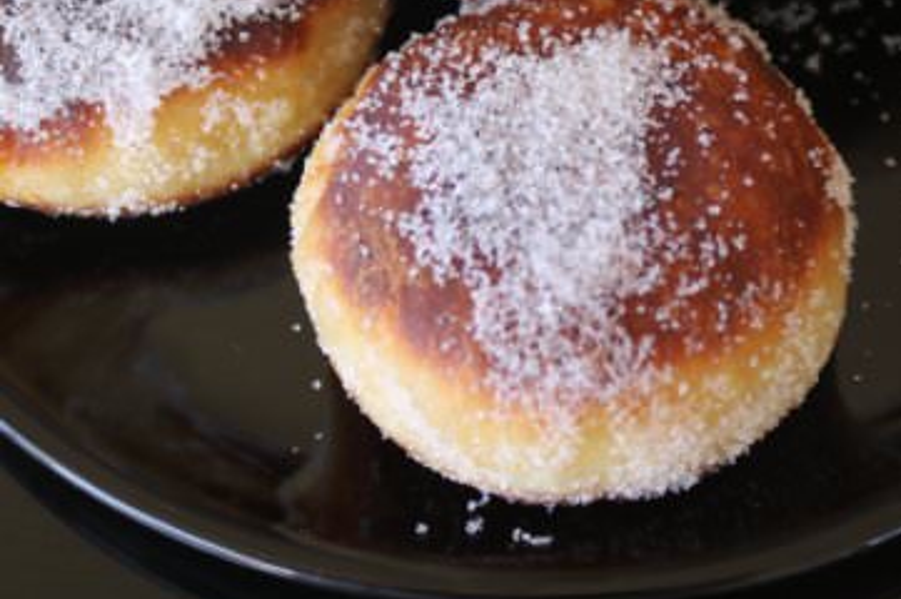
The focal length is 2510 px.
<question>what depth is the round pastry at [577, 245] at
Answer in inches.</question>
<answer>About 13.9 in from the camera.</answer>
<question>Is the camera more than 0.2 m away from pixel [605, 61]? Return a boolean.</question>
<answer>true</answer>
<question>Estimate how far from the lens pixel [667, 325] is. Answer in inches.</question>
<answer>Depth: 13.8 in.</answer>
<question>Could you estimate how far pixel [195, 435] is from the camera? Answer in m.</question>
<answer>Looks like 0.365 m.</answer>
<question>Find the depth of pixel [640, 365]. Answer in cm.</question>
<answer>34.9 cm.</answer>
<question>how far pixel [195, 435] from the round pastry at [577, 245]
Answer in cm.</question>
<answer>It's about 6.4 cm.</answer>
